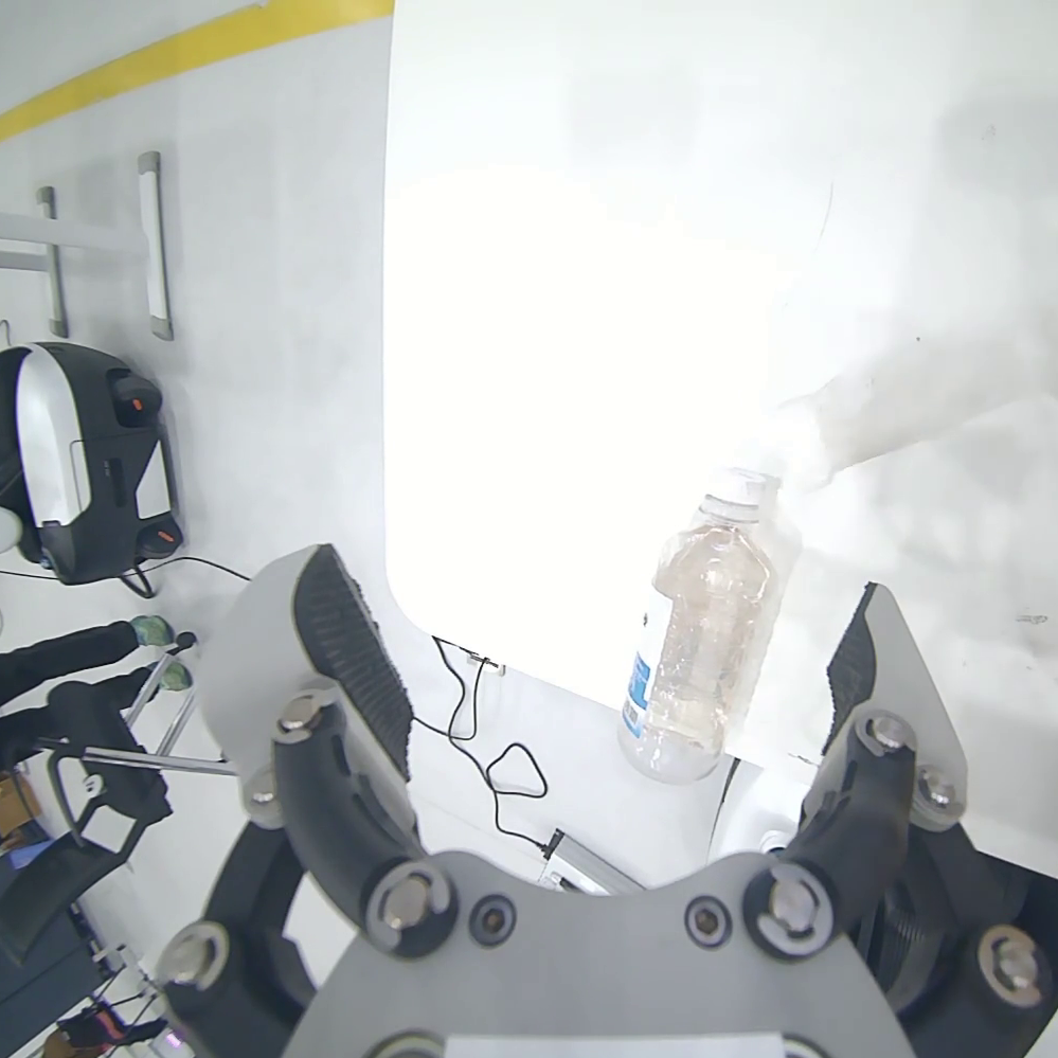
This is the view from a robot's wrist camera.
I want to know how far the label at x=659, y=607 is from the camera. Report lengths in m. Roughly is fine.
0.27
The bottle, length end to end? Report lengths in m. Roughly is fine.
0.19
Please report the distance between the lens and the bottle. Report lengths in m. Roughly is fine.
0.29
